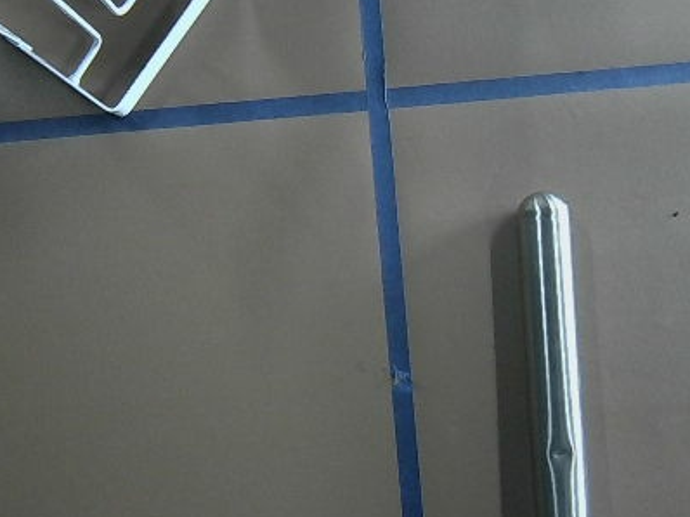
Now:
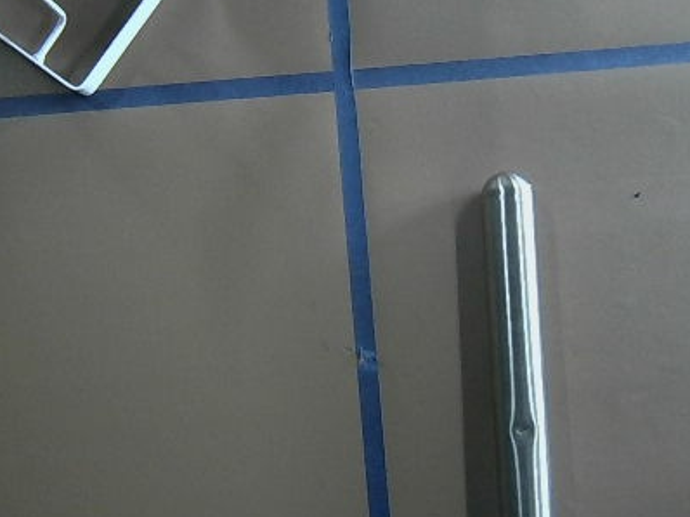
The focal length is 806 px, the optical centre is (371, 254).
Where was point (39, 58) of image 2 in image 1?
[74, 79]
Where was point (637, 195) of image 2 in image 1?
[675, 214]
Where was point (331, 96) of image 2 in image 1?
[366, 115]
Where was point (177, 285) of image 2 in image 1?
[212, 306]
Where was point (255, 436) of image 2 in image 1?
[290, 457]
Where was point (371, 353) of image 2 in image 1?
[406, 373]
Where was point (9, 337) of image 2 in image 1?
[45, 357]
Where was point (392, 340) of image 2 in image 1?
[427, 361]
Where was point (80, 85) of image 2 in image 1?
[115, 107]
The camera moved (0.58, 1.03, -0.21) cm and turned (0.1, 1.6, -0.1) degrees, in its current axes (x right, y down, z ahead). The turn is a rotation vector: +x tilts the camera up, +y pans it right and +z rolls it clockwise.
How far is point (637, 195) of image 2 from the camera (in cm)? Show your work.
Match in image 1: (675, 214)
Lens distortion: small
Without the rotation = (675, 214) rotated by (-0.1, -1.6, 0.1) degrees = (650, 216)
Disparity in y = 216 − 195 = 21 px
Pixels from centre = 216 − 254 = -38 px
Depth = (focal length × move down − pixels from centre × move ahead) / disparity = (806 × 1.03 − (-38) × (-0.21)) / 21 = (830.18 − 7.98) / 21 = 822.2 / 21 = 39.2 cm
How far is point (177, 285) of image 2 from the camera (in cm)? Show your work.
Match in image 1: (212, 306)
Lens distortion: small
Without the rotation = (212, 306) rotated by (-0.1, -1.6, 0.1) degrees = (188, 307)
Disparity in y = 307 − 285 = 22 px
Pixels from centre = 307 − 254 = 53 px
Depth = (focal length × move down − pixels from centre × move ahead) / disparity = (806 × 1.03 − 53 × (-0.21)) / 22 = (830.18 − (-11.13)) / 22 = 841.31 / 22 = 38.2 cm
